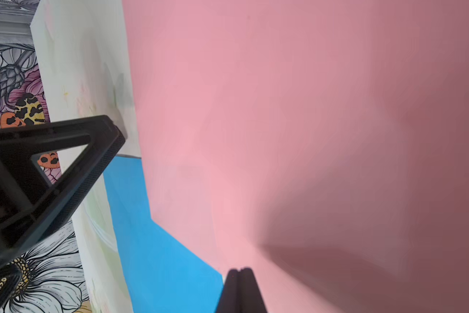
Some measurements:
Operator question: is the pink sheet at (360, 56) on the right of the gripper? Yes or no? yes
